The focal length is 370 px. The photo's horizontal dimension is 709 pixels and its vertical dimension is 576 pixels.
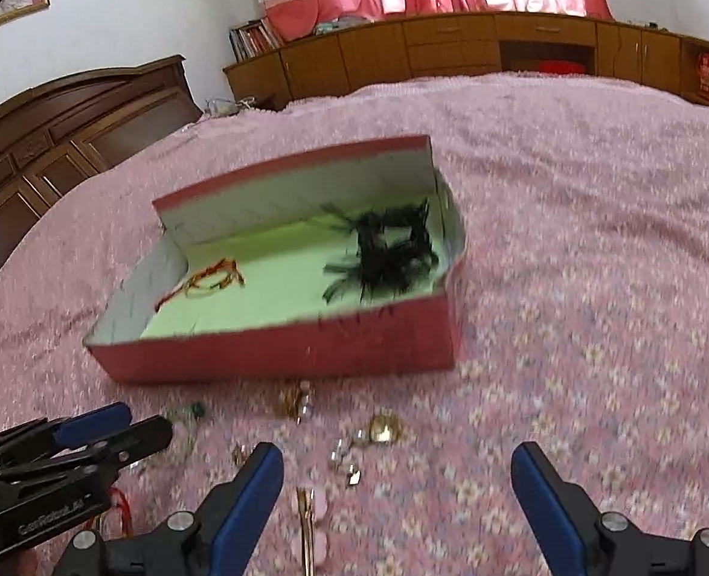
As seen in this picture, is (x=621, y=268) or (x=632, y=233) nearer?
(x=621, y=268)

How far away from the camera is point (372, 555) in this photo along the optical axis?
0.127 meters

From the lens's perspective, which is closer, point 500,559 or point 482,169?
point 500,559

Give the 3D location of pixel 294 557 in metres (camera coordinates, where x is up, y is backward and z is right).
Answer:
(-0.118, -0.133, -0.031)

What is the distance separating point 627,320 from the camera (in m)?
0.167

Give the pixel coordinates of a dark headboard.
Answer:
(32, 137)

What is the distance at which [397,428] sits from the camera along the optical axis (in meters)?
0.174

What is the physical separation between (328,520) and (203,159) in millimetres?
718

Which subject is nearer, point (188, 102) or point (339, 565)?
point (339, 565)

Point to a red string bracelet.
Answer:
(208, 285)

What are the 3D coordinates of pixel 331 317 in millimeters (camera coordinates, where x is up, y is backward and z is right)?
(-13, -172, -10)

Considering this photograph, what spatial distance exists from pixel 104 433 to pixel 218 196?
0.729ft

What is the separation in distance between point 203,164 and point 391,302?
62.0 centimetres

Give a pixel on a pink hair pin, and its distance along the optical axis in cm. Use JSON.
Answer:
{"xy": [307, 547], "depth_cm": 13.2}

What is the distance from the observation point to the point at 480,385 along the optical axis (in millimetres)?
177

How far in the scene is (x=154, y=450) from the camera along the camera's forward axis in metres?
0.163

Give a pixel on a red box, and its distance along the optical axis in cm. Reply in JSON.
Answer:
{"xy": [298, 354], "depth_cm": 19.3}

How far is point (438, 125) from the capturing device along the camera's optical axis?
1.489ft

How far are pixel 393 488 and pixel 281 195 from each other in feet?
0.821

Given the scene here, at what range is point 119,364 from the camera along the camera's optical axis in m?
0.232

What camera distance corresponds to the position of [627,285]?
0.185 meters

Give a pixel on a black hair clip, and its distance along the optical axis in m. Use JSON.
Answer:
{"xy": [389, 252], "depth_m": 0.249}
